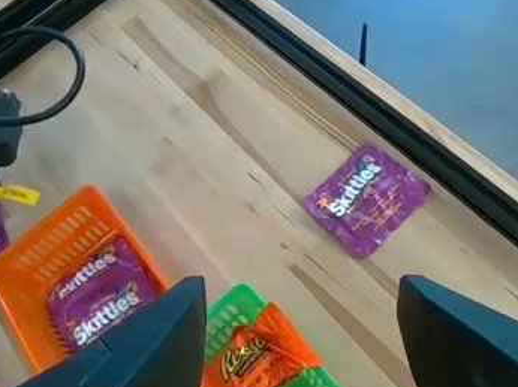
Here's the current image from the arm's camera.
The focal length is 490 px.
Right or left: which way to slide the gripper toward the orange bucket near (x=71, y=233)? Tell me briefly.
From what I can see, left.
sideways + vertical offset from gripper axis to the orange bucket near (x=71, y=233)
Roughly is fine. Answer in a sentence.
You'd move 18 centimeters left and 11 centimeters down.
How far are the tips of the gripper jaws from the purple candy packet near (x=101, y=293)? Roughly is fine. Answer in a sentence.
The gap is 32 centimeters.
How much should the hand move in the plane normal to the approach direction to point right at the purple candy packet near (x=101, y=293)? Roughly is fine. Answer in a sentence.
You'd move 15 centimeters left and 14 centimeters down.
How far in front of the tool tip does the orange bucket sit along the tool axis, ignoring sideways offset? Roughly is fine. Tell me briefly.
Roughly 29 centimeters ahead of the tips.
